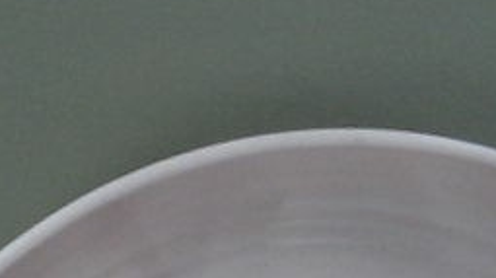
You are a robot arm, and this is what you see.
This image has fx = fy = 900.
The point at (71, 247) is 2.3 centimetres above the table.
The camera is 18.9 centimetres above the table.
